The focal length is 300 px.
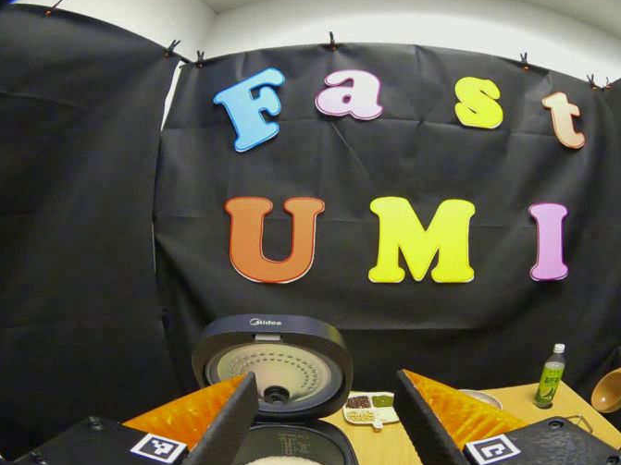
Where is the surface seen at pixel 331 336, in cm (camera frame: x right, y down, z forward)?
(2.4, 14.2, 33.2)

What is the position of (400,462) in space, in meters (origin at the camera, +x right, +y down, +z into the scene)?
(0.161, 0.505, 0.384)

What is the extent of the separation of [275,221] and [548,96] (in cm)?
118.7

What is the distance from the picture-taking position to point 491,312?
0.741 meters

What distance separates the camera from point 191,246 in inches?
37.10

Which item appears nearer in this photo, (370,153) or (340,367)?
(340,367)

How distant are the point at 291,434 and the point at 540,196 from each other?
101.8cm

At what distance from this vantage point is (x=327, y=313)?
86.2cm

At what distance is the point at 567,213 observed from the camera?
69.8cm

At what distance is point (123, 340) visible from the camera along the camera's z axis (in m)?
0.751

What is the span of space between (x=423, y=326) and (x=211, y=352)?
0.676 m

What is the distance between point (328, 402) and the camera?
38.2cm

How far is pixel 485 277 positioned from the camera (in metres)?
0.775

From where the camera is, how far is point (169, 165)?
95.4 cm

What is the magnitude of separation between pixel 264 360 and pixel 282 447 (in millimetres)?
219

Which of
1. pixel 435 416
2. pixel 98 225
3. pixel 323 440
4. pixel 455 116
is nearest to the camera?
pixel 435 416

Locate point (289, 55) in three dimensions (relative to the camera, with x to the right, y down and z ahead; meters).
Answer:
(-0.100, -0.777, 0.953)

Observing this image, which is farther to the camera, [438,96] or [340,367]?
[438,96]

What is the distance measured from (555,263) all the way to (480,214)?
323mm

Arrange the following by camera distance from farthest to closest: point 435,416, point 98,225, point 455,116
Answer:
1. point 455,116
2. point 98,225
3. point 435,416

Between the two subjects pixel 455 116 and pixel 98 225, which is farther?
pixel 455 116

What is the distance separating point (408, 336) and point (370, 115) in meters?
0.805

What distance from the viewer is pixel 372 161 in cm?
88.6
